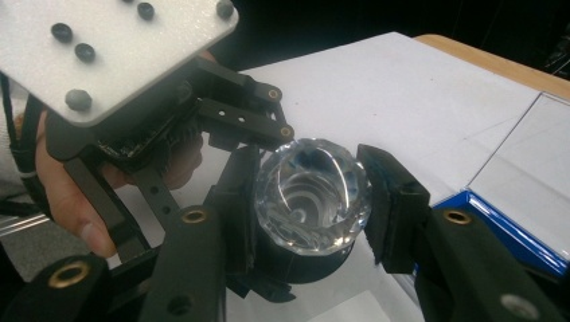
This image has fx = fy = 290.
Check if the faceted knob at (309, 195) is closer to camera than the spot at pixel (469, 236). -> No
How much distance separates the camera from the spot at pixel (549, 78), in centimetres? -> 41.1 centimetres
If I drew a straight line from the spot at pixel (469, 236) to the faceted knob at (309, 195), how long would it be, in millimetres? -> 44 millimetres
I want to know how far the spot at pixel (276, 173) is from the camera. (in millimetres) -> 92 millimetres
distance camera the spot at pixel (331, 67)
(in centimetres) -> 43.5 centimetres
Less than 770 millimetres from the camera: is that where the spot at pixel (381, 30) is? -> No
